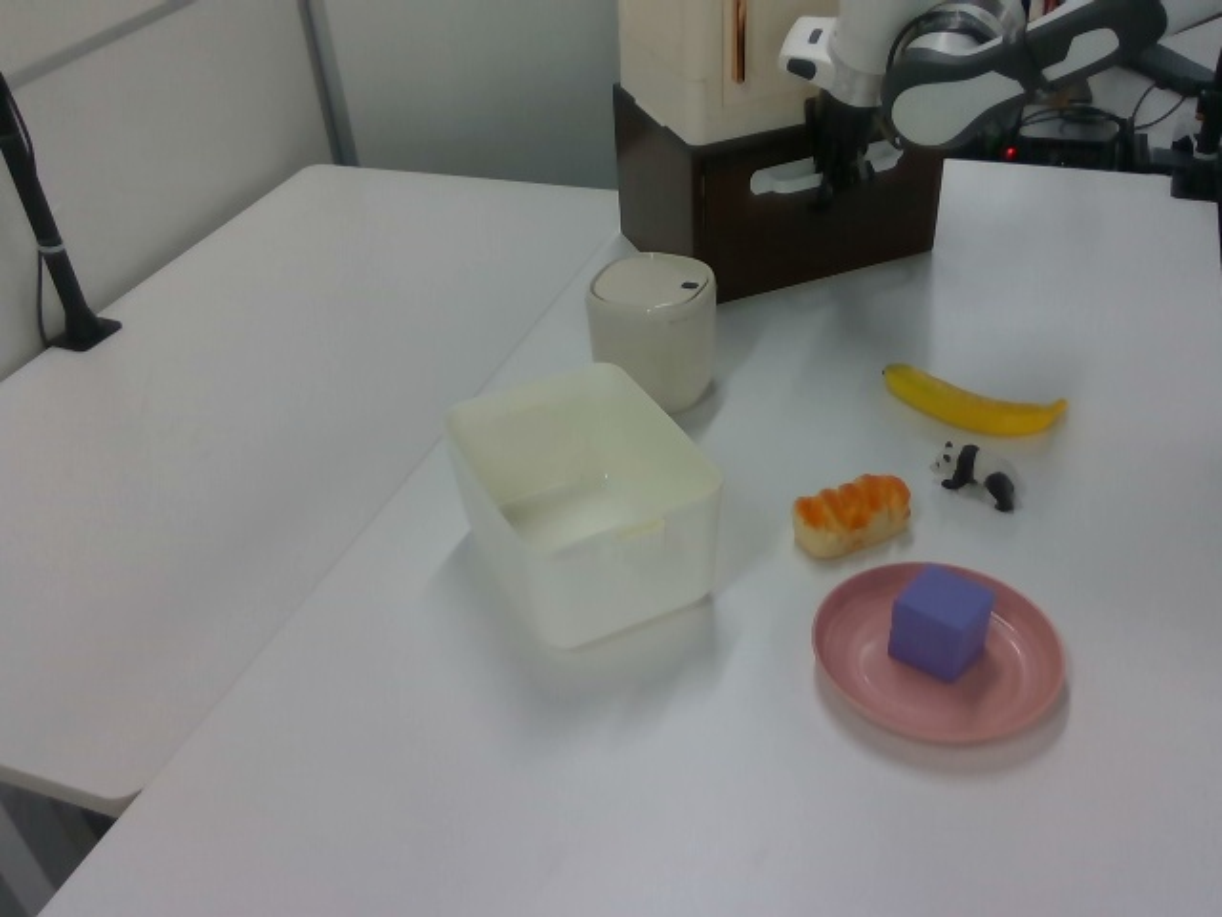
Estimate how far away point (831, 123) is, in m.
1.26
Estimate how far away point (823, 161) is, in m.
1.37
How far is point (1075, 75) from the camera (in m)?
1.00
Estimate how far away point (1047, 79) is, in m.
1.01
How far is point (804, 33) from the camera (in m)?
1.22
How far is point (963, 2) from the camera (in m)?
1.09
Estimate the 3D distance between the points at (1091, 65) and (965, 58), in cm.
10.8
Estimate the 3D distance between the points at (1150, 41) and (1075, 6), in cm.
6.6
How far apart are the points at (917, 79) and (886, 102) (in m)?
0.05
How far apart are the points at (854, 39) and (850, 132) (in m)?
0.13
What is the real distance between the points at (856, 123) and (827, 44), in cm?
9.1
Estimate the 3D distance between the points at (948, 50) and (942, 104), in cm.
4.9
